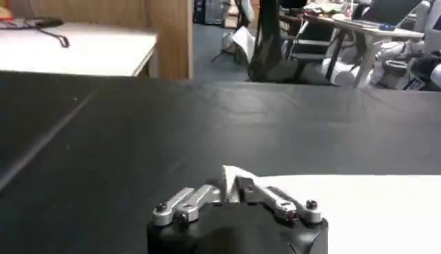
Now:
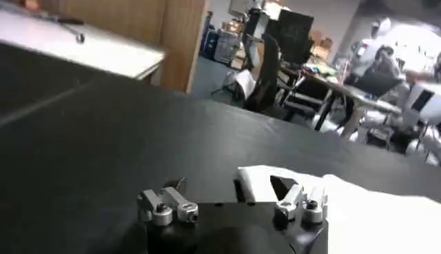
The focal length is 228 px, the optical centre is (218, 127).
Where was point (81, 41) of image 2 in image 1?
[66, 45]
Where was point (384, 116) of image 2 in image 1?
[402, 44]
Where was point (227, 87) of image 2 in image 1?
[226, 50]
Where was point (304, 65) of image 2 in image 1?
[305, 7]
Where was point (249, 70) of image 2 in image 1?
[245, 27]
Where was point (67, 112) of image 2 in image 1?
[73, 140]
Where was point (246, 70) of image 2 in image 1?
[242, 27]
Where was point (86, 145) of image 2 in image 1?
[105, 178]
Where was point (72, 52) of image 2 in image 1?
[60, 60]
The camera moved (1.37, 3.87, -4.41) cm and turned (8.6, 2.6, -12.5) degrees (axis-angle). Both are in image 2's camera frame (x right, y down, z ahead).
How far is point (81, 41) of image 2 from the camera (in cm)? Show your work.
In image 1: (66, 45)
Lens distortion: small
Without the rotation = (66, 45) rotated by (-8.6, -2.6, 12.5) degrees = (77, 49)
Parallax in y = 49 - 41 = 8 px, too small to triangulate
Estimated depth: about 72.1 cm
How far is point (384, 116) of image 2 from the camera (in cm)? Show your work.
In image 1: (402, 44)
Lens distortion: small
Without the rotation = (402, 44) rotated by (-8.6, -2.6, 12.5) degrees = (390, 120)
Parallax in x = 390 - 384 = 6 px, too small to triangulate
Estimated depth: about 194.7 cm
